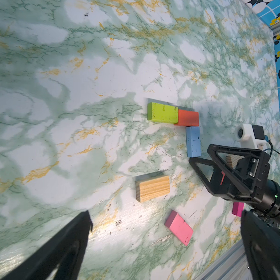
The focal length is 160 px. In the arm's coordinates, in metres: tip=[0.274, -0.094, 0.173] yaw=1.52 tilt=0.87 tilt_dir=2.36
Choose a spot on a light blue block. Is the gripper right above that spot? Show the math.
Light blue block: pixel (193, 142)
Spot straight below the gripper: (92, 183)
Gap right in the image ≈ 0.191 m
Gap up in the image ≈ 0.061 m
Image right, in the arm's axes = (cos(yaw), sin(yaw)) = (cos(1.52), sin(1.52)) = (0.051, 0.999)
Image up, in the arm's axes = (-sin(yaw), cos(yaw)) = (-0.999, 0.051)
Move = gap right × image right + gap up × image up = 0.191 × (0.051, 0.999) + 0.061 × (-0.999, 0.051) = (-0.051, 0.194) m
Goal = tip + move = (0.274, -0.094) + (-0.051, 0.194) = (0.223, 0.100) m
Distance to move = √((-0.051)² + 0.194²) = 0.201 m
Lined up (within 0.02 m)? 0.201 ≥ 0.02, so no
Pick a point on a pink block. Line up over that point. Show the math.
Pink block: pixel (179, 230)
Spot straight below the gripper: (92, 183)
Gap right in the image ≈ 0.153 m
Gap up in the image ≈ -0.093 m
Image right, in the arm's axes = (cos(yaw), sin(yaw)) = (cos(1.52), sin(1.52)) = (0.051, 0.999)
Image up, in the arm's axes = (-sin(yaw), cos(yaw)) = (-0.999, 0.051)
Move = gap right × image right + gap up × image up = 0.153 × (0.051, 0.999) + (-0.093) × (-0.999, 0.051) = (0.101, 0.148) m
Goal = tip + move = (0.274, -0.094) + (0.101, 0.148) = (0.375, 0.054) m
Distance to move = √(0.101² + 0.148²) = 0.179 m
Lined up before the move (within 0.02 m)? 0.179 ≥ 0.02, so no
